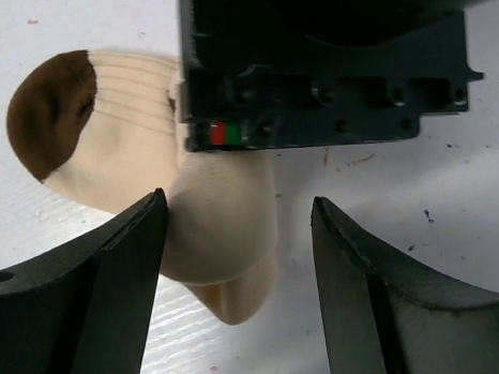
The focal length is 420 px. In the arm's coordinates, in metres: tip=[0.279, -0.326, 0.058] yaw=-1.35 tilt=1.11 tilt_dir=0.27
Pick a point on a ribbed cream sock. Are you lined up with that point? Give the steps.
Ribbed cream sock: at (93, 131)
Going straight down, the gripper lands at: (239, 206)
Error right in the image ~ -0.078 m
Error up in the image ~ 0.040 m
Image right, in the arm's axes = (cos(yaw), sin(yaw)) = (cos(-1.35), sin(-1.35)) = (0.219, -0.976)
Image up, in the arm's axes = (-sin(yaw), cos(yaw)) = (0.976, 0.219)
Move = error right * image right + error up * image up = -0.078 * (0.219, -0.976) + 0.040 * (0.976, 0.219) = (0.022, 0.085) m
Goal = tip + move = (0.279, -0.326) + (0.022, 0.085) = (0.301, -0.241) m
Distance to move = sqrt(0.022**2 + 0.085**2) = 0.088 m
Lined up (within 0.02 m)? 0.088 >= 0.02, so no
